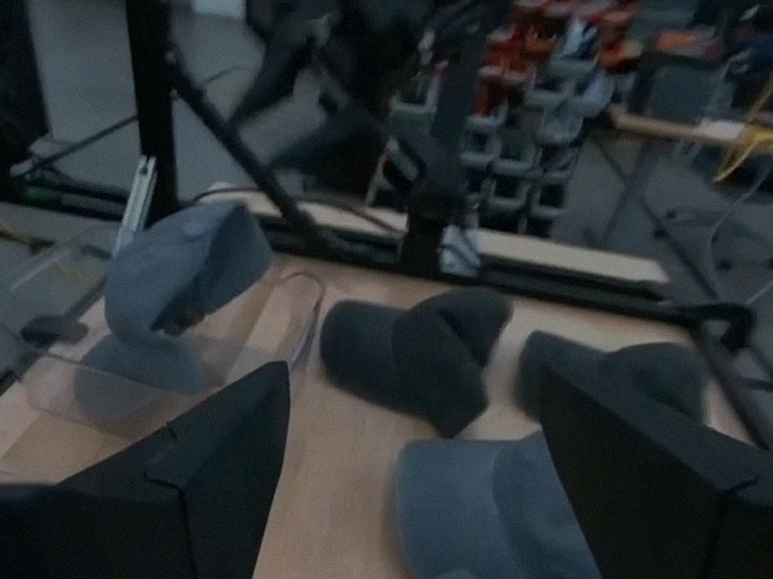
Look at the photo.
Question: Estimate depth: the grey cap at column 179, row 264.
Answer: 37.3 centimetres

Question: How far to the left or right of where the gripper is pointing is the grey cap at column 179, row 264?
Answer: 14.2 centimetres to the left

